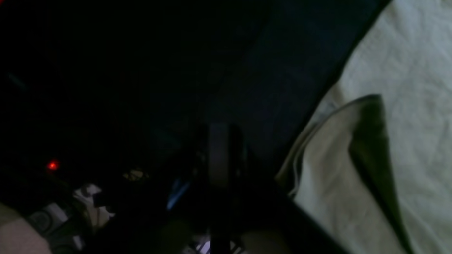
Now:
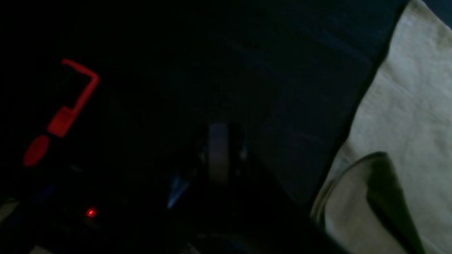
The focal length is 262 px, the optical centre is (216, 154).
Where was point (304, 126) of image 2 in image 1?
[294, 60]
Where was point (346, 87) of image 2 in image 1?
[344, 26]
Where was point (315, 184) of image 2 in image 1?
[297, 124]
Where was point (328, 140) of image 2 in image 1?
[317, 79]
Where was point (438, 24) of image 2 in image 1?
out of view
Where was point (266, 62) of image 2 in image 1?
out of view
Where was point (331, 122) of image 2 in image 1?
[323, 61]
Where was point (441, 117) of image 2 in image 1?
[435, 78]
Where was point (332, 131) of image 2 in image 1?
[323, 71]
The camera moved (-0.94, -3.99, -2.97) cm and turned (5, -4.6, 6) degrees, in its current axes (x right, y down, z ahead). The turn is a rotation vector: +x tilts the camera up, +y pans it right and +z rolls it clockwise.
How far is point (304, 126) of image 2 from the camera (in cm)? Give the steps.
In image 1: (294, 60)
Lens distortion: small
Without the rotation = (294, 60) rotated by (-5, 4.6, -6) degrees = (306, 74)
Shift in y = 74 − 126 = -52 px
Pixels from centre = 74 − 154 = -80 px
Depth = (focal length × move down − pixels from centre × move ahead) / shift = (262 × (-3.99) − (-80) × (-2.97)) / (-52) = (-1045.38 − 237.6) / (-52) = -1282.98 / (-52) = 24.7 cm
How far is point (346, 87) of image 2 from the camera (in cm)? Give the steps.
In image 1: (344, 26)
Lens distortion: small
Without the rotation = (344, 26) rotated by (-5, 4.6, -6) degrees = (352, 35)
Shift in y = 35 − 87 = -52 px
Pixels from centre = 35 − 154 = -119 px
Depth = (focal length × move down − pixels from centre × move ahead) / shift = (262 × (-3.99) − (-119) × (-2.97)) / (-52) = (-1045.38 − 353.43) / (-52) = -1398.81 / (-52) = 26.9 cm
